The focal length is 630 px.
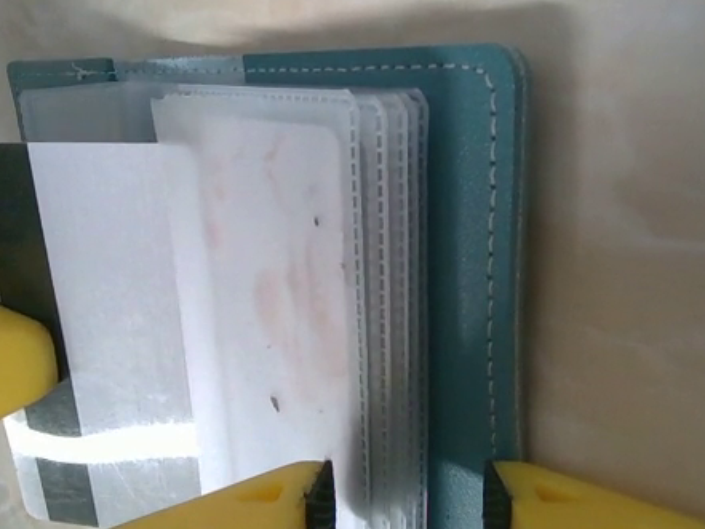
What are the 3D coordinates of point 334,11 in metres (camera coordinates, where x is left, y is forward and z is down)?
(0.003, 0.099, -0.040)

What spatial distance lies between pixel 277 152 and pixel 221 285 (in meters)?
0.029

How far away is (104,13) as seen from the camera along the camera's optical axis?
150mm

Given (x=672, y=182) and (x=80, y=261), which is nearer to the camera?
(x=672, y=182)

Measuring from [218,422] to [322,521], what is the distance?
0.135ft

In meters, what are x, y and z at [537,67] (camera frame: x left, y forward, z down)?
(-0.023, 0.077, -0.025)

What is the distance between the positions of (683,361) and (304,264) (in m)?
0.052

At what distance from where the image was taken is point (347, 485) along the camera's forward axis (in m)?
0.098

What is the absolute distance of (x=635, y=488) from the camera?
0.081m

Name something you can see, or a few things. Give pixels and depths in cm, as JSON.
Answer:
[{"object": "card holder", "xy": [470, 266], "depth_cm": 8.8}, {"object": "credit card", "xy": [104, 280], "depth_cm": 12.6}]

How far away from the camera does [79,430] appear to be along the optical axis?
0.142 m

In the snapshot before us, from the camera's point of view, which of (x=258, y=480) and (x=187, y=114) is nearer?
(x=258, y=480)

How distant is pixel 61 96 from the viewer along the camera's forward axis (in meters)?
0.128

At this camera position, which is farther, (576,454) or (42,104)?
(42,104)

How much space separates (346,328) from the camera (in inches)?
3.58

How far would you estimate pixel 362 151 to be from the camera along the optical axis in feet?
0.270

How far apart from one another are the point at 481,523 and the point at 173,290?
6.8cm

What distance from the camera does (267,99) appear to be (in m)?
0.091
